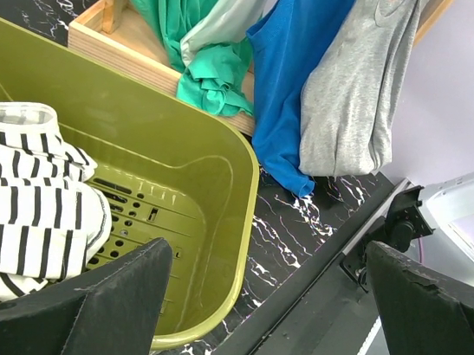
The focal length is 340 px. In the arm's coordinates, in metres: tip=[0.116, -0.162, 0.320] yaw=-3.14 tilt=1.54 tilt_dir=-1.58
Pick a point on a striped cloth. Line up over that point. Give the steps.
Striped cloth: pixel (52, 218)
Where the gripper would land: (181, 335)
Offset right in the image ≈ -0.129 m
Offset up in the image ≈ 0.109 m
Image right, in the arm's axes = (cos(yaw), sin(yaw)) = (cos(-3.14), sin(-3.14)) = (-1.000, -0.002)
Image up, in the arm's axes = (-sin(yaw), cos(yaw)) = (0.002, -1.000)
Move = offset right · image right + offset up · image up = -0.129 · (-1.000, -0.002) + 0.109 · (0.002, -1.000) = (0.129, -0.109) m
Target = tip + move = (0.116, -0.162) + (0.129, -0.109) = (0.245, -0.271) m
Distance to move = √(0.129² + (-0.109)²) = 0.169 m
Lined up to begin with (within 0.02 m)? 0.169 ≥ 0.02, so no
